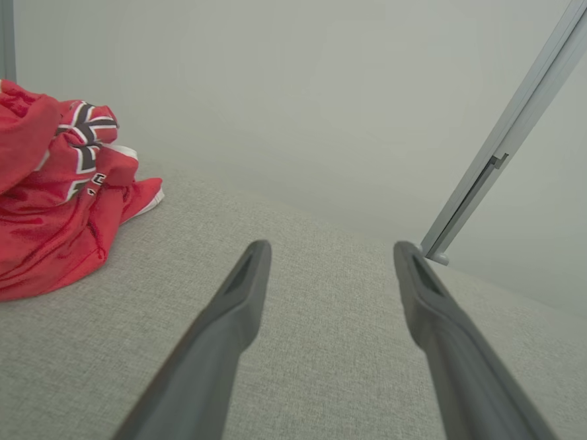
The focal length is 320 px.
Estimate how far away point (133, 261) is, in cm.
25.3
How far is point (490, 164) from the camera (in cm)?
66.3
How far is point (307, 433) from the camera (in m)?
0.194
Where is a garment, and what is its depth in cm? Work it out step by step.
Location: (33, 192)
Edge pixels: (41, 94), (41, 293)
Apparent size = 293 - 94 = 199 px
Real size ≈ 12.2 cm
Distance = focal length × real size / apparent size = 320 × 12.2 / 199 = 19.6 cm
